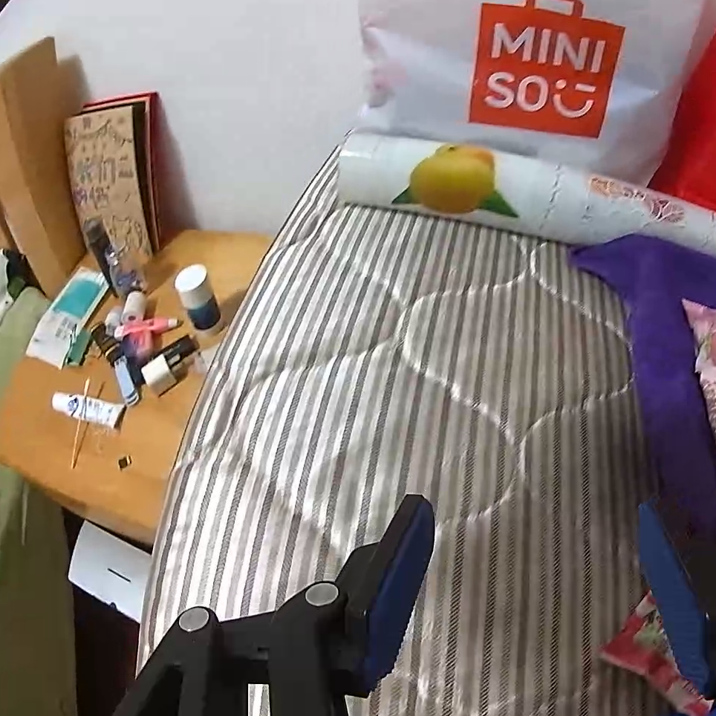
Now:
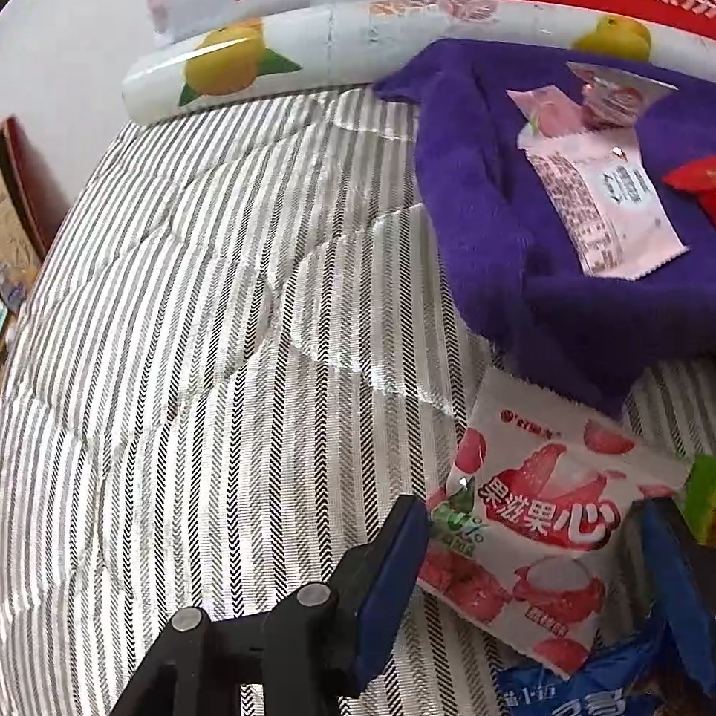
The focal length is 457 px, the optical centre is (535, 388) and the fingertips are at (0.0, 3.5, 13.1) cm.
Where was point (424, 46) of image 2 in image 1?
[624, 234]
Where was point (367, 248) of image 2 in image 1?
[583, 428]
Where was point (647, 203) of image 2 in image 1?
out of view
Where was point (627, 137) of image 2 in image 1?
out of view
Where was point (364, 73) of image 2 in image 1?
[567, 238]
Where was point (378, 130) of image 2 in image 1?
[578, 303]
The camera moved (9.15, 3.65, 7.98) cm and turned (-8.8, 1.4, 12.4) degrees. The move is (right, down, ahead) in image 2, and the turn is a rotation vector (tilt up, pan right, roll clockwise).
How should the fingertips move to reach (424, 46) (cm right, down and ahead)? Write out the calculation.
Match in image 1: (624, 234)
Lens distortion: too large to triangulate
Depth by eye ≈ 20.7 cm
Right of the camera ≈ -6.5 cm
Down from the camera ≈ -20.1 cm
Offset = (right, down, depth) - fingertips = (-6.5, -20.1, 20.7) - (0.0, 3.5, 13.1) = (-6.5, -23.6, 7.6) cm
Would closing now pinch that exact spot? no
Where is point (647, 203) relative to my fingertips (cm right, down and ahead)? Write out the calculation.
Match in image 1: out of view, so can't triangulate
Depth by eye ≈ 18.1 cm
Right of the camera ≈ 4.8 cm
Down from the camera ≈ -7.9 cm
Offset = (right, down, depth) - fingertips = (4.8, -7.9, 18.1) - (0.0, 3.5, 13.1) = (4.8, -11.4, 5.0) cm
Would closing now pinch that exact spot? no
